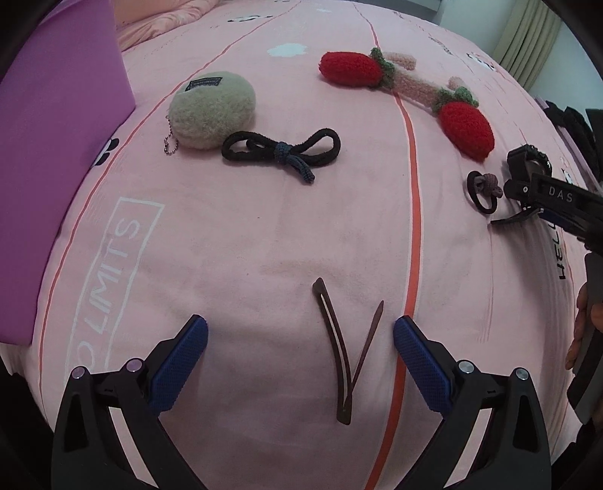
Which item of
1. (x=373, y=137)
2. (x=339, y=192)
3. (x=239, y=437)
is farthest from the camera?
(x=373, y=137)

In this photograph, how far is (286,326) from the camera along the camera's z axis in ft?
0.337

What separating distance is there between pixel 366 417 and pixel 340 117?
20.2 centimetres

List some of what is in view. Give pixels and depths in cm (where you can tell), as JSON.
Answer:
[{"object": "purple board", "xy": [49, 150]}, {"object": "brown hair clip", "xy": [345, 354], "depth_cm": 9.8}]

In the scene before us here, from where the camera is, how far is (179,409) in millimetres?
83

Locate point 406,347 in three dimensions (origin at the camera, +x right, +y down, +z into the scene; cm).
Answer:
(4.7, 4.3, 9.0)

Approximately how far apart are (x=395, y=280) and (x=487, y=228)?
0.095 m

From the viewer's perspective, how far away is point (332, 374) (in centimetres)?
9.5

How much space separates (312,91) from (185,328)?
21.3 centimetres

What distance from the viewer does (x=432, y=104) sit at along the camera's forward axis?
170 millimetres

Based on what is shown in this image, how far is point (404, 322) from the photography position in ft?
0.315

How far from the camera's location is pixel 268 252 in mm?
116

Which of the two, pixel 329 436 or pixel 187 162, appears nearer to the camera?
pixel 329 436

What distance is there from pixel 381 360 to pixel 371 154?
0.130m

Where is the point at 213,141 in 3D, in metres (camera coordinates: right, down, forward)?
(-0.057, -0.071, 0.128)

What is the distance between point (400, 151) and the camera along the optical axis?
149mm

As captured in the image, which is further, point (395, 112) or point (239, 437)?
point (395, 112)

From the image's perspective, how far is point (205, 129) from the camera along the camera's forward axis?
4.70 inches
